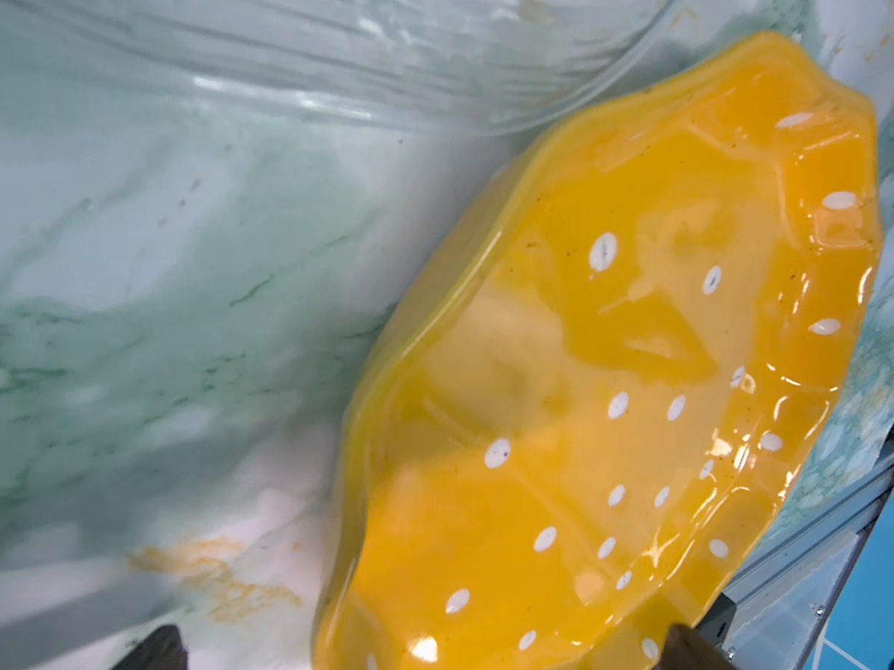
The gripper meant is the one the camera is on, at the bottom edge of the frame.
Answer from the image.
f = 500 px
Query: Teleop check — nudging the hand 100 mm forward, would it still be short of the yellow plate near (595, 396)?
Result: no
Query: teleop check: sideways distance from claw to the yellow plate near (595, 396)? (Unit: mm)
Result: right by 48 mm
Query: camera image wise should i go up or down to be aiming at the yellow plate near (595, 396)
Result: up
